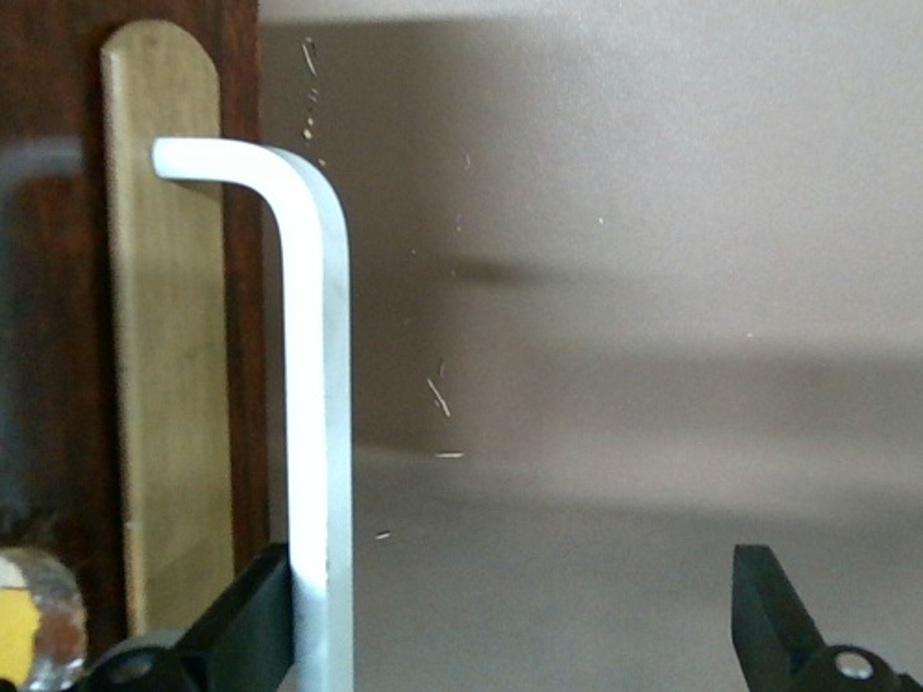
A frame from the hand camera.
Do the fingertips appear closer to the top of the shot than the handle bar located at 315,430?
no
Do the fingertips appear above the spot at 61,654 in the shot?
yes
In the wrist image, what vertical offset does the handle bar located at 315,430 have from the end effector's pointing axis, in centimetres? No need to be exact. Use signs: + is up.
4
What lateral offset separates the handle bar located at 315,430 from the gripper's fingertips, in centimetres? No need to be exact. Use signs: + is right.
-4
